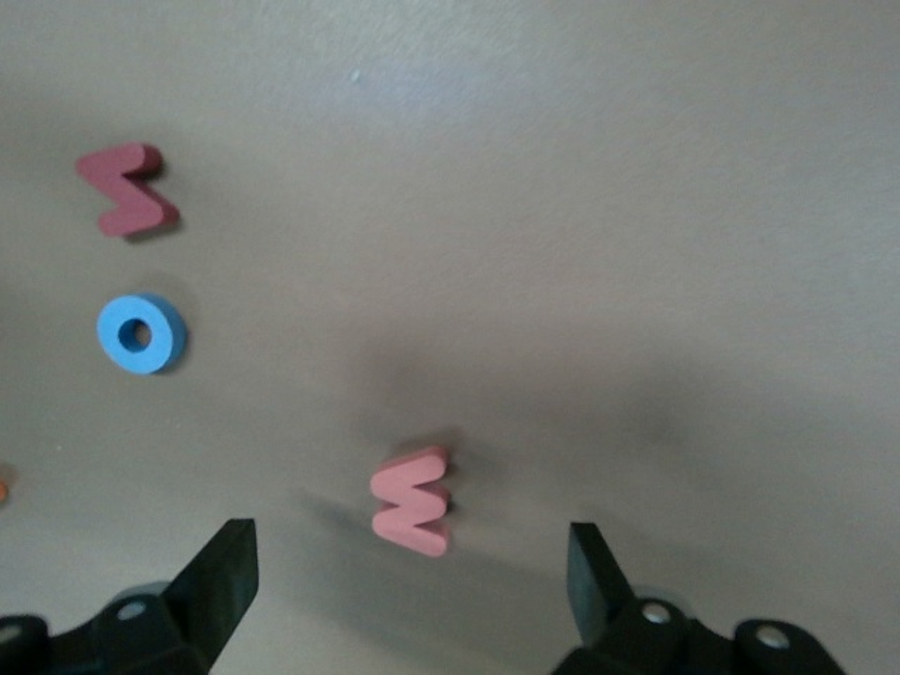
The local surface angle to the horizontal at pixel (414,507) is 2°.
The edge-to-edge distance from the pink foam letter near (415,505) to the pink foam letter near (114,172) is 9.8 cm.
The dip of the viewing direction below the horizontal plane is 76°.
